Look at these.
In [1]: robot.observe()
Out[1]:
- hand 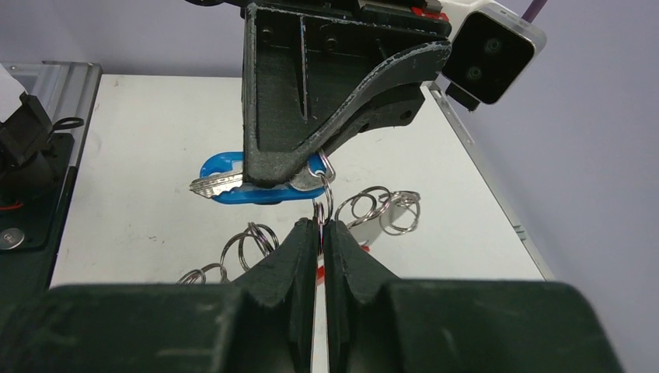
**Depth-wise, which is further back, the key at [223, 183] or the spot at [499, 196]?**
Looks like the spot at [499, 196].

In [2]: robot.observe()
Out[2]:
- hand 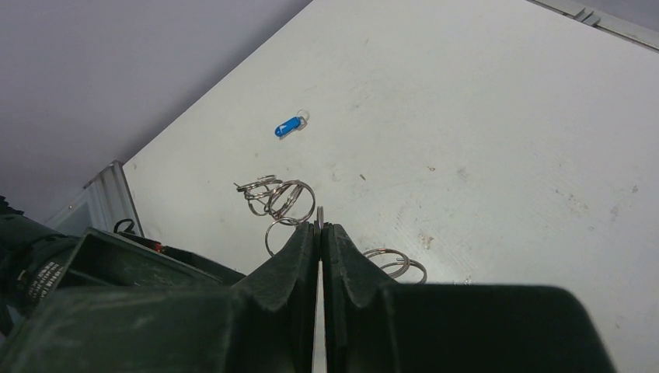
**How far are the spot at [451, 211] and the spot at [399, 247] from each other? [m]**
Roughly 0.08 meters.

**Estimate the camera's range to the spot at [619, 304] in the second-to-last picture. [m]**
The depth is 0.49 meters.

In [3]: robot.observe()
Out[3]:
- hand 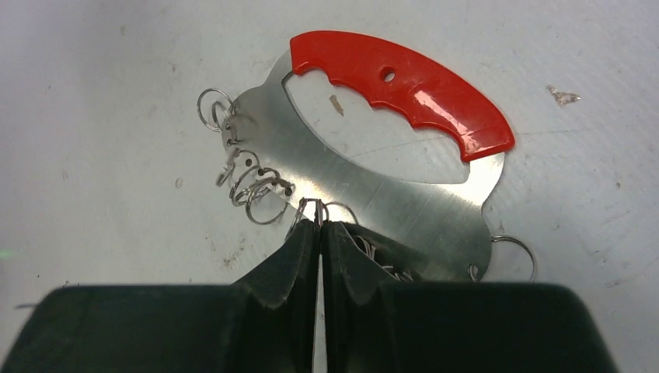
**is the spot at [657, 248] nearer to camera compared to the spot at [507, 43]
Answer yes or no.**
Yes.

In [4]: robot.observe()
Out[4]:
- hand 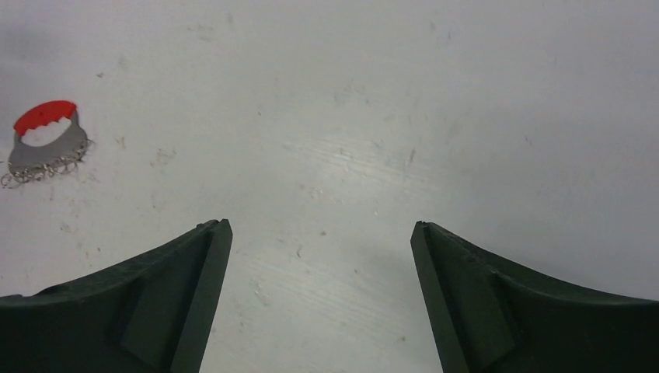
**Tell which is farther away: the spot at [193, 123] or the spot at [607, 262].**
The spot at [193, 123], I'd say.

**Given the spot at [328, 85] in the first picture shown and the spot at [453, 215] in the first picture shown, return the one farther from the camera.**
It would be the spot at [453, 215] in the first picture shown.

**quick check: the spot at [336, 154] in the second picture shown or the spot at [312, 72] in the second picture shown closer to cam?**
That would be the spot at [336, 154] in the second picture shown.

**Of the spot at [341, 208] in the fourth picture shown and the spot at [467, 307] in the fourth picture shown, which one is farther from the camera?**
I'd go with the spot at [341, 208] in the fourth picture shown.

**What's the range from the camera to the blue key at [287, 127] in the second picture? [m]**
0.55 meters.

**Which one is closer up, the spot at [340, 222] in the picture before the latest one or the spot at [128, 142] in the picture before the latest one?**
The spot at [340, 222] in the picture before the latest one is closer to the camera.

